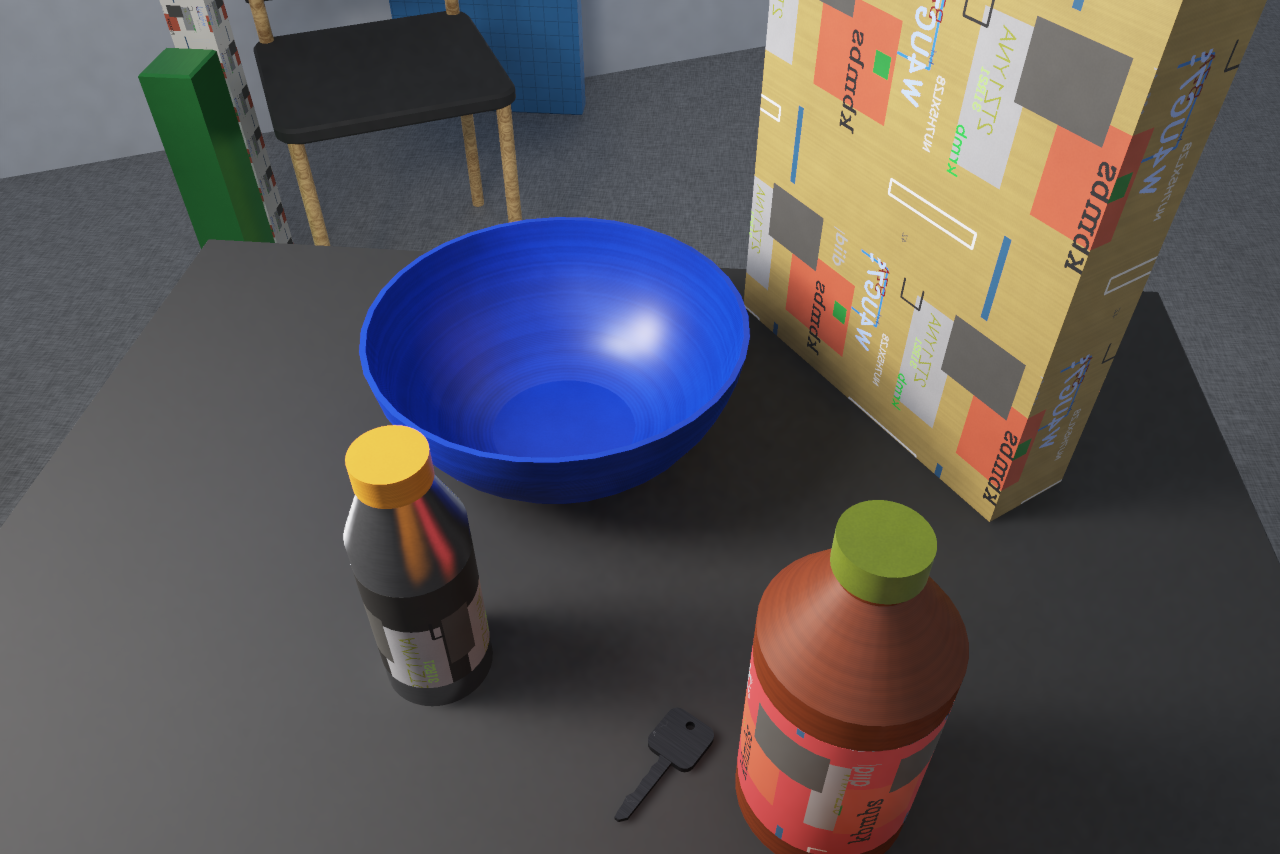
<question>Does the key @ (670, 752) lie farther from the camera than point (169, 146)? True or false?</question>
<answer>false</answer>
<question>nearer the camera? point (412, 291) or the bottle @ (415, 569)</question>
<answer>the bottle @ (415, 569)</answer>
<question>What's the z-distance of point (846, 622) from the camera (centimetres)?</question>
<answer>30.7 cm</answer>
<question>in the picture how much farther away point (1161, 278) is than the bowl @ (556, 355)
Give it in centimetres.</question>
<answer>160.6 cm</answer>
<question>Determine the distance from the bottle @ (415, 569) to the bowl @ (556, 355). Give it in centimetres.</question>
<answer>24.1 cm</answer>
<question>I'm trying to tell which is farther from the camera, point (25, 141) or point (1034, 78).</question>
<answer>point (25, 141)</answer>
